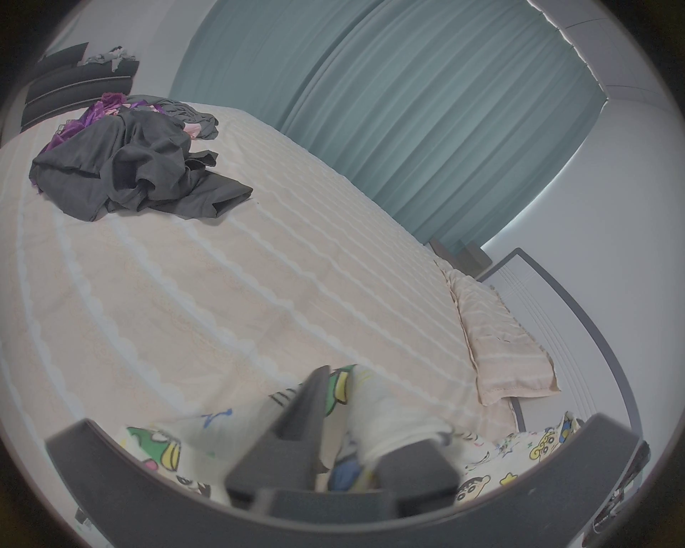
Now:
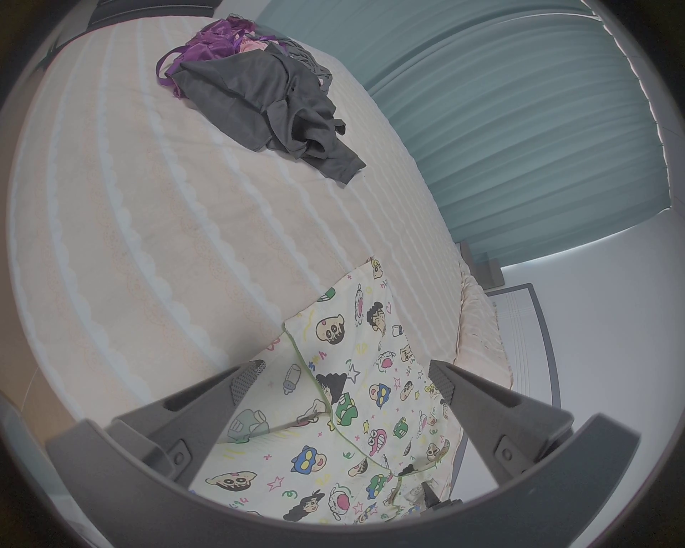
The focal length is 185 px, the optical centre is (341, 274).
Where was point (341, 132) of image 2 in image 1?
[211, 163]
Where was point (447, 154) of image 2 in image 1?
[378, 160]
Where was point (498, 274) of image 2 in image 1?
[481, 255]
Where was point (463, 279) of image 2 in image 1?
[447, 277]
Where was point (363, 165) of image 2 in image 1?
[247, 190]
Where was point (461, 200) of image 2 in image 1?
[411, 199]
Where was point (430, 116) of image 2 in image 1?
[347, 131]
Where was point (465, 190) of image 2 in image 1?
[410, 187]
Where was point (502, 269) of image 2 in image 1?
[482, 248]
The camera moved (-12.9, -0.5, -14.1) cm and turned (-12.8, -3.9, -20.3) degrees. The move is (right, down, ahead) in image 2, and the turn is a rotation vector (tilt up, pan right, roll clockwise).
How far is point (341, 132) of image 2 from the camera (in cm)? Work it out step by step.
Same point in image 1: (211, 163)
Lens distortion: too large to triangulate
Depth ≈ 35.8 cm
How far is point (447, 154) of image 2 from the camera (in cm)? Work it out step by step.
Same point in image 1: (378, 160)
Lens distortion: too large to triangulate
Depth ≈ 104.2 cm
